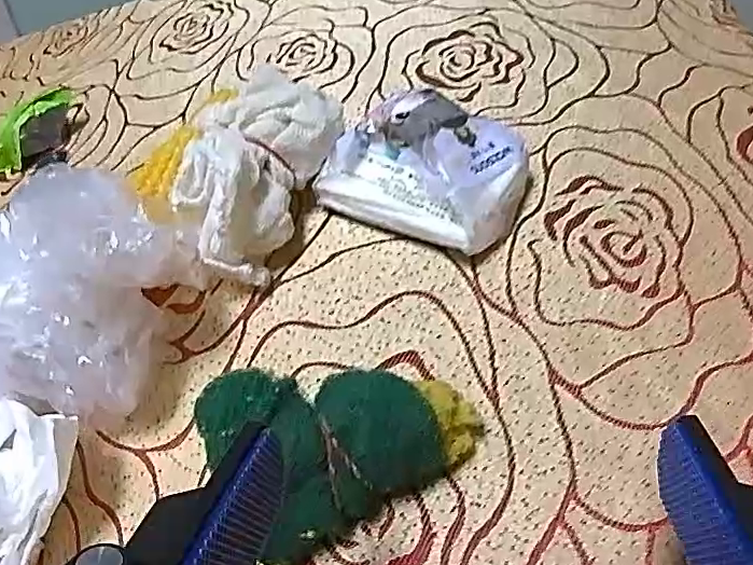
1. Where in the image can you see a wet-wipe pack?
(435, 183)
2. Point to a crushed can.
I don't see any crushed can in this image.
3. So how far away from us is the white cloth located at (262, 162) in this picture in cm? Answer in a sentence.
The depth of the white cloth located at (262, 162) is 23.3 cm.
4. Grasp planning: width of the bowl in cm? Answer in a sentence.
There isn't a bowl in this view.
